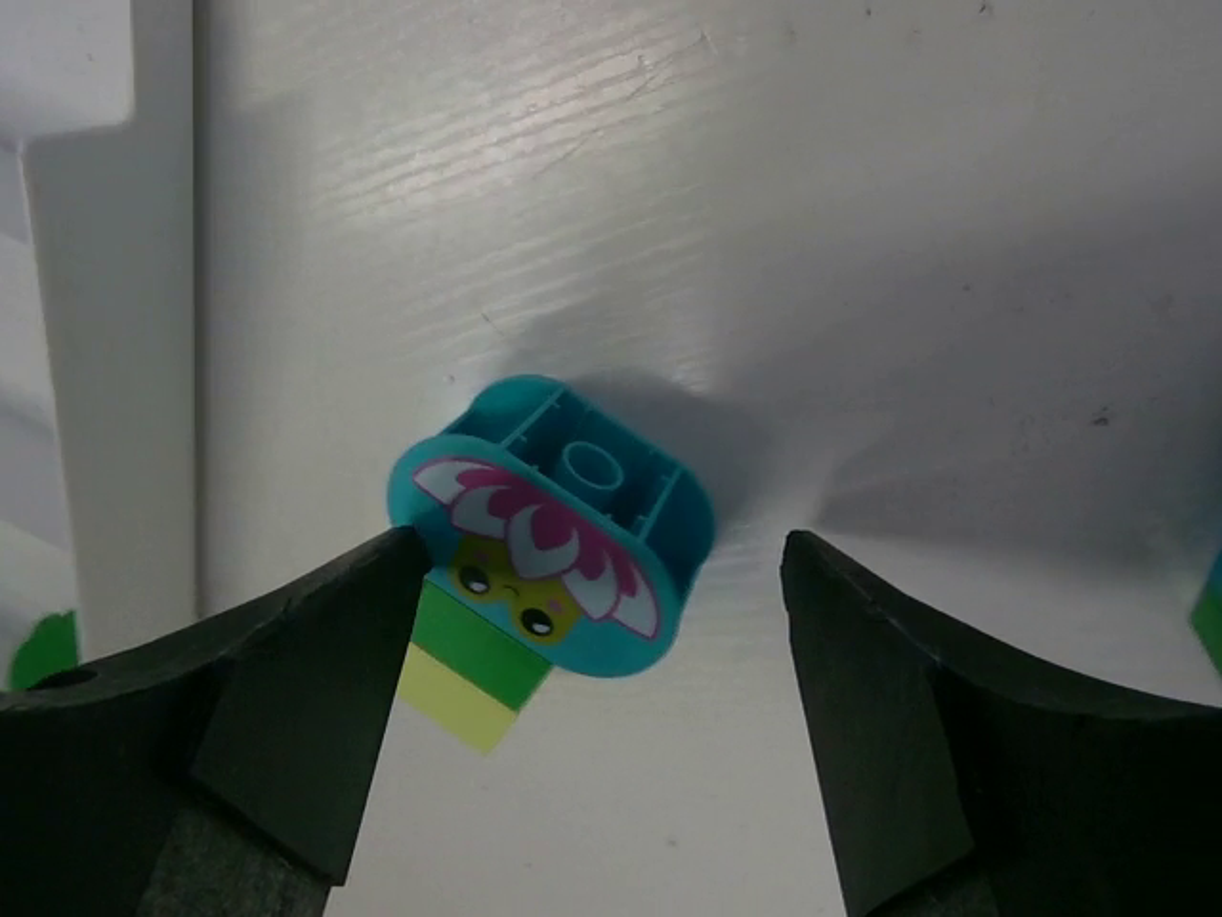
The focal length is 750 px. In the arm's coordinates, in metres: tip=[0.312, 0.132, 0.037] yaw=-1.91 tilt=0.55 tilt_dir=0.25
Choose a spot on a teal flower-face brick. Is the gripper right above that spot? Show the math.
Teal flower-face brick: pixel (552, 556)
Where the gripper would land: (599, 547)
Gap right in the image ~ -0.006 m
Gap up in the image ~ 0.002 m
Image right, in the arm's axes = (cos(yaw), sin(yaw)) = (cos(-1.91), sin(-1.91)) = (-0.333, -0.943)
Image up, in the arm's axes = (-sin(yaw), cos(yaw)) = (0.943, -0.333)
Move = gap right * image right + gap up * image up = -0.006 * (-0.333, -0.943) + 0.002 * (0.943, -0.333) = (0.004, 0.005) m
New position = tip + move = (0.312, 0.132) + (0.004, 0.005) = (0.316, 0.137) m
Length of the move = sqrt(0.004**2 + 0.005**2) = 0.006 m
Lined up (within 0.02 m)? 0.006 < 0.02, so yes
